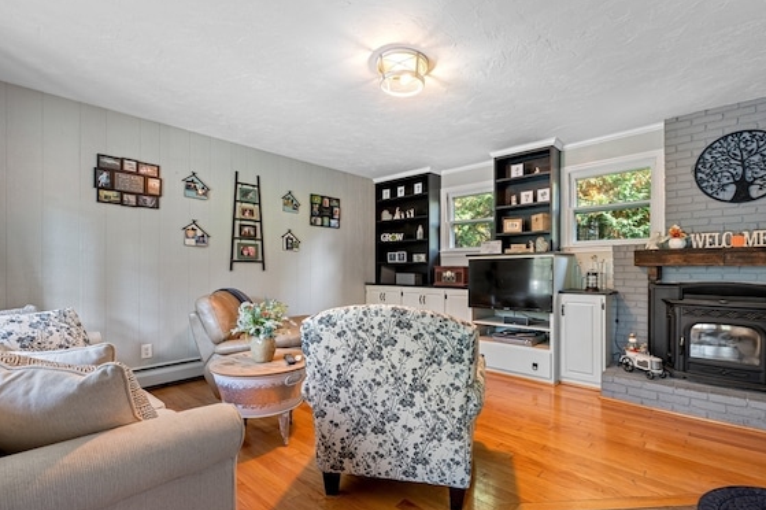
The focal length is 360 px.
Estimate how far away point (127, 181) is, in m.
3.358
